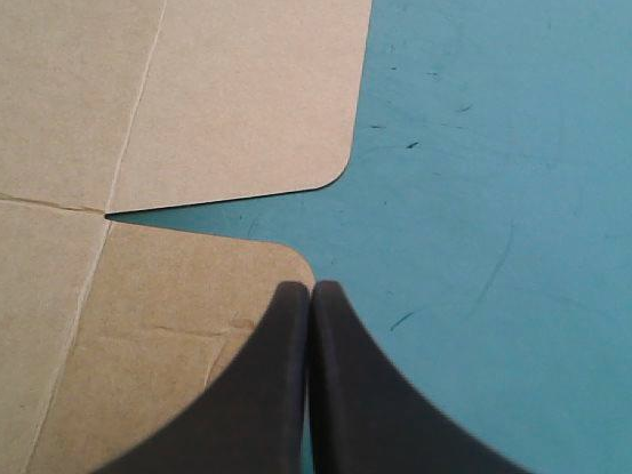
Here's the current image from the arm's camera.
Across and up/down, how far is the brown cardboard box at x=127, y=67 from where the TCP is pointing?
Left 8.4 cm, up 2.6 cm.
